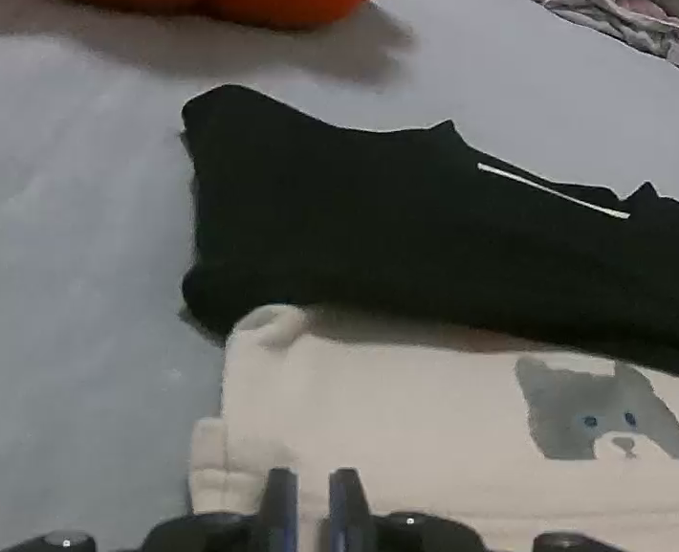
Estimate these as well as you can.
camera depth of the spot at (221, 402) (inches): 7.6
the spot at (147, 351) observed depth (inches): 7.9
est. distance the spot at (221, 402) to the spot at (147, 351) (inches): 1.1
the spot at (84, 503) camera distance (inches): 6.1
the spot at (624, 313) camera range (inches): 10.9
the spot at (673, 504) depth (from camera) (inches): 8.3
distance from camera to the spot at (231, 536) (inches): 4.0
distance between the spot at (84, 503) and the spot at (673, 504) (inches): 7.1
